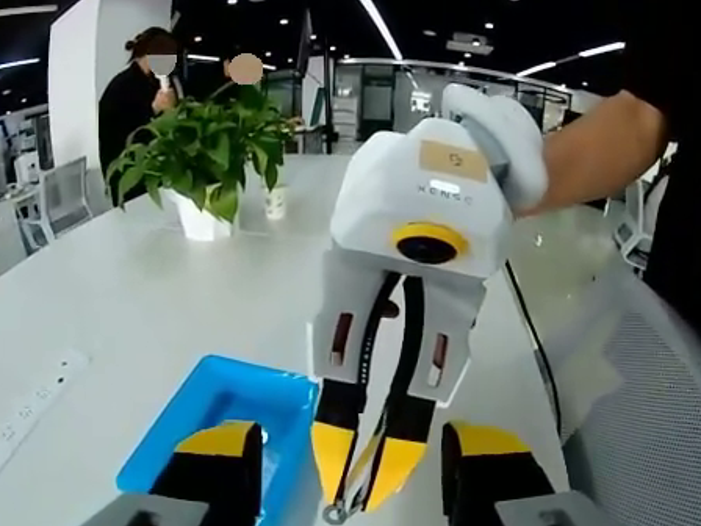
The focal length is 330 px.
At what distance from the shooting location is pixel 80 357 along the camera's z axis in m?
0.328

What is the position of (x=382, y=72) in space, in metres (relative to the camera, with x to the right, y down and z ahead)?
(0.566, -3.364, 5.141)

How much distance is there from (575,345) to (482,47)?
594.8 centimetres

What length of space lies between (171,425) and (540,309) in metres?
2.051

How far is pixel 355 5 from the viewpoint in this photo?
350.4cm

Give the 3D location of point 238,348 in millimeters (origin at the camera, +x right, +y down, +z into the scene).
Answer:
(-139, 105, 385)

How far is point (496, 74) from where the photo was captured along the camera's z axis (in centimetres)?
483.4

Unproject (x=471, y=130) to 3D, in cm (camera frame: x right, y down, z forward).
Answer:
(4.8, -5.2, 11.7)

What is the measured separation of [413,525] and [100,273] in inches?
27.10

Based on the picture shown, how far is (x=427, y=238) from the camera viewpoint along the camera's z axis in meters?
0.111

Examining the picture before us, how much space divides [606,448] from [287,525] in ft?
1.000

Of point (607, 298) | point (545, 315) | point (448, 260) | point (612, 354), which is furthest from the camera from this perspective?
point (545, 315)

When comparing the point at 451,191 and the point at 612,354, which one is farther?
the point at 612,354

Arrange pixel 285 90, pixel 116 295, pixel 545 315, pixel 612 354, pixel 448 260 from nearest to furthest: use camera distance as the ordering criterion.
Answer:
pixel 448 260, pixel 612 354, pixel 116 295, pixel 545 315, pixel 285 90

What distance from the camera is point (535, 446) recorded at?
0.829 ft

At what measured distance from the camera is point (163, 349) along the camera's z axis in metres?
0.368

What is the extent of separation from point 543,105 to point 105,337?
6570 millimetres

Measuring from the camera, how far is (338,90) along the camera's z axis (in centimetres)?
533.3

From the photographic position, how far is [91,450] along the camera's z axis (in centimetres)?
21.6

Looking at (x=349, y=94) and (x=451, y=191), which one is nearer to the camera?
(x=451, y=191)

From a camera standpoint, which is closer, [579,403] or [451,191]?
[451,191]

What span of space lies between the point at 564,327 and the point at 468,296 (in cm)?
30.0

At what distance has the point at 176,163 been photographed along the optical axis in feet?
1.750
